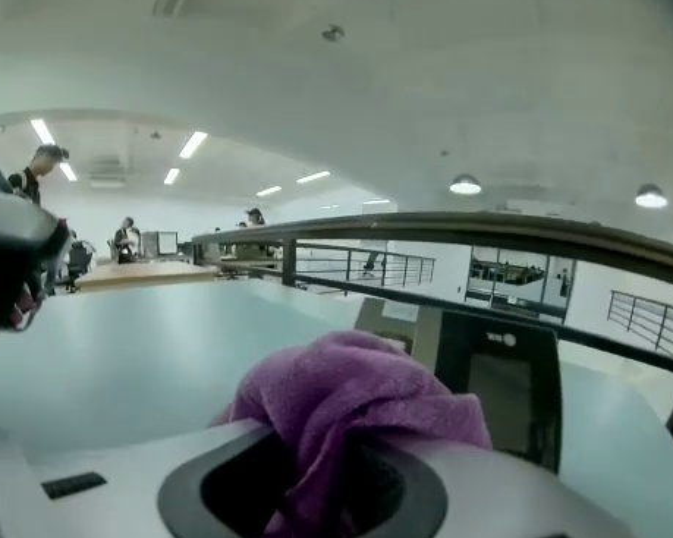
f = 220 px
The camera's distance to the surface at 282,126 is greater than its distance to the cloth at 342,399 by 243 centimetres.
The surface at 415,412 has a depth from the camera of 8 centimetres.
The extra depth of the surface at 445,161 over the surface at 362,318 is 377 centimetres.
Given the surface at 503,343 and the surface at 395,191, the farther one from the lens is the surface at 395,191.
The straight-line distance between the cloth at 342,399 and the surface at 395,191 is 478 centimetres.
